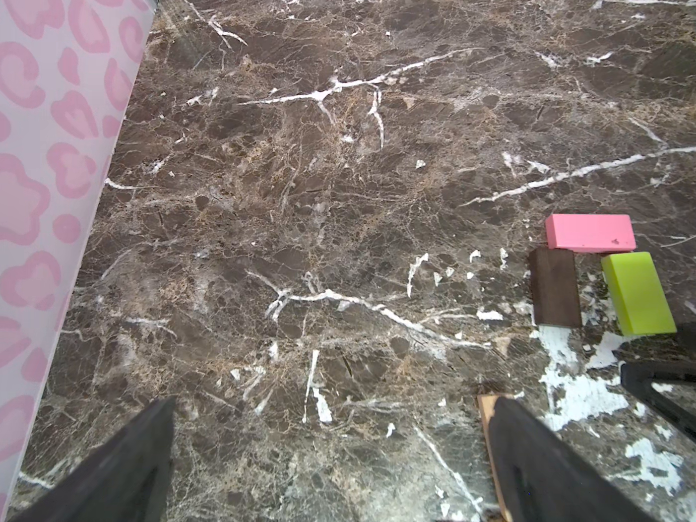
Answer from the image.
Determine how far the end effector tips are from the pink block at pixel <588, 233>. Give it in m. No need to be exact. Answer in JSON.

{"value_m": 0.29}

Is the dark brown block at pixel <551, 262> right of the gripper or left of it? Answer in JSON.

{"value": "right"}

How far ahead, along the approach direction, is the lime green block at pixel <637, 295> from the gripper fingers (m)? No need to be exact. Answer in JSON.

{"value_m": 0.15}

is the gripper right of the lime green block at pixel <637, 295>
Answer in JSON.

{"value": false}

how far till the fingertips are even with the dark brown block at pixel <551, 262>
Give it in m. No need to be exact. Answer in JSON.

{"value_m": 0.18}

